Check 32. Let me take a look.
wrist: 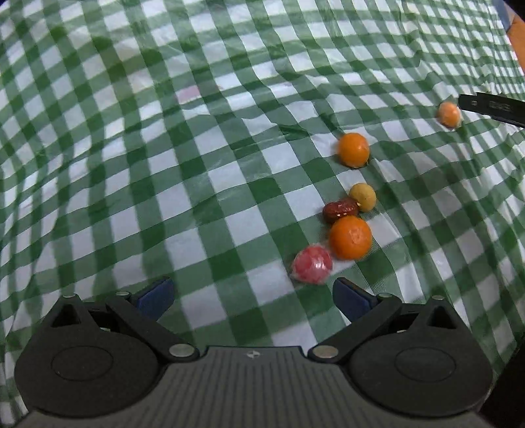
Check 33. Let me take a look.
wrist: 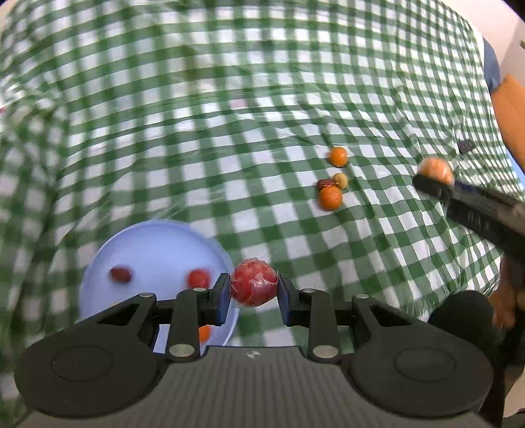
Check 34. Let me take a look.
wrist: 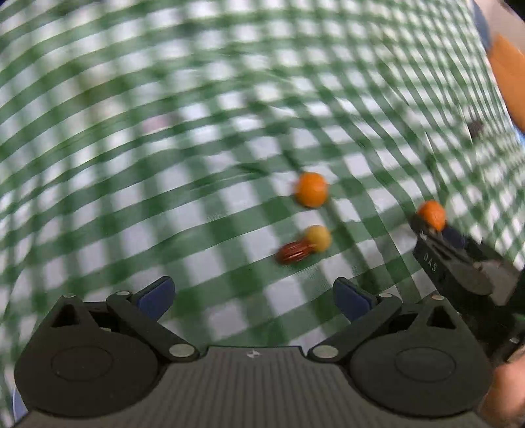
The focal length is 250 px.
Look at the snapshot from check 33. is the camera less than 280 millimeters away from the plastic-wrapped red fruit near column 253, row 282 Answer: Yes.
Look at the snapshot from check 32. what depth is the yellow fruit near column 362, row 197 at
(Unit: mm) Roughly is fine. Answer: About 209 millimeters.
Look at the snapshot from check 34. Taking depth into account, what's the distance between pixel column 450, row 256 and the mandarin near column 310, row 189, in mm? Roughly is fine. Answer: About 159 millimeters.
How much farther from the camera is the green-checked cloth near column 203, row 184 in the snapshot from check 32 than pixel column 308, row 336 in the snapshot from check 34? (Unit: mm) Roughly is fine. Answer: 45 millimeters.
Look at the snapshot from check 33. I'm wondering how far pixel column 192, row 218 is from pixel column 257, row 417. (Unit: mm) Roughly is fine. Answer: About 319 millimeters.
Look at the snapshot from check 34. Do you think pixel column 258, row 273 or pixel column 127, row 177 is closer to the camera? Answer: Pixel column 258, row 273.
